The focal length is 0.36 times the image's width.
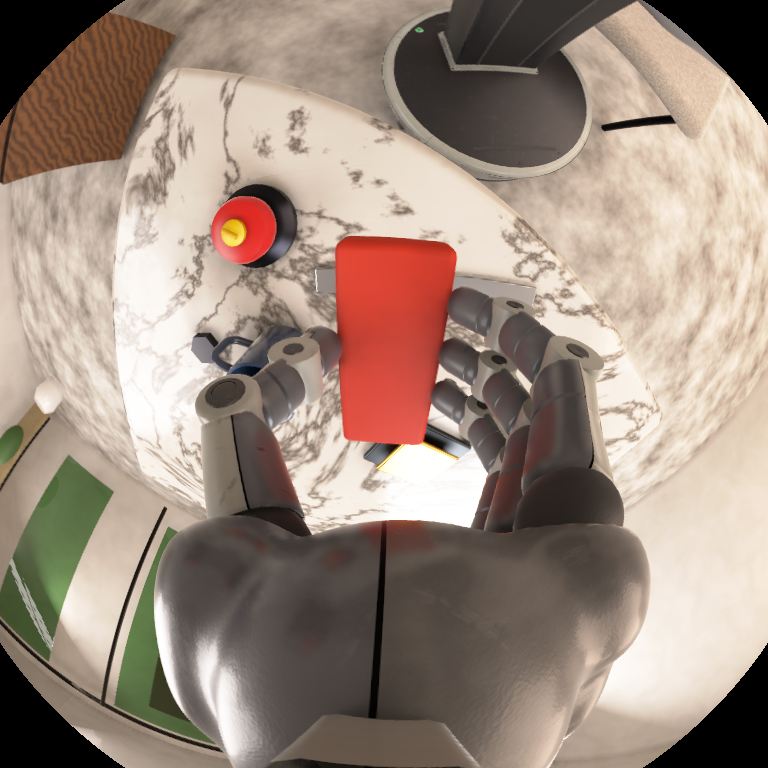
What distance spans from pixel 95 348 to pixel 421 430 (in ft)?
7.911

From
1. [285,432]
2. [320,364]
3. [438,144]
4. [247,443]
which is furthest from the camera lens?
[438,144]

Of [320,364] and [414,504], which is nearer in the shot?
[320,364]

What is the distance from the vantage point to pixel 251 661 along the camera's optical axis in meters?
0.017

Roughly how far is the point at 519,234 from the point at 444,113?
0.539 meters

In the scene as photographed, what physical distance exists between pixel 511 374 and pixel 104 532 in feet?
13.698

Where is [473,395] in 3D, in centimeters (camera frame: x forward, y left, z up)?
(14.3, -4.7, -0.6)

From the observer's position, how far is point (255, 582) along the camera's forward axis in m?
0.029

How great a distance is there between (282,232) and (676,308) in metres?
1.810

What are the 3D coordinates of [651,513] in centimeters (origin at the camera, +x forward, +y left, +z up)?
(186.7, -302.8, -146.6)

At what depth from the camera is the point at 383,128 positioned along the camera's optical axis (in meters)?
0.196

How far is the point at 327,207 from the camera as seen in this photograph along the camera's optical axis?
250mm

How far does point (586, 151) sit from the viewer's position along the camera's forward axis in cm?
57.9

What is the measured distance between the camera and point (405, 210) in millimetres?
250

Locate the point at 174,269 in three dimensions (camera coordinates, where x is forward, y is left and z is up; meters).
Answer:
(0.288, 0.291, 0.159)

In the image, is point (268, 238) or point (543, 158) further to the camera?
point (543, 158)

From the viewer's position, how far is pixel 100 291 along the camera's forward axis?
99.4 cm

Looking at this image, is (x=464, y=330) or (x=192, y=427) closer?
(x=464, y=330)

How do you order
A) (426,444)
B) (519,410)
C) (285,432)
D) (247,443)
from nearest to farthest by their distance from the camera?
(247,443) < (519,410) < (426,444) < (285,432)

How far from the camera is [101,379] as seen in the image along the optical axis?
1434 millimetres

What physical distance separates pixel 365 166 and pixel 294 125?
0.094 meters

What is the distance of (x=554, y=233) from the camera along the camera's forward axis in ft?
2.665

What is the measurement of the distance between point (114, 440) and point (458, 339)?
3531mm
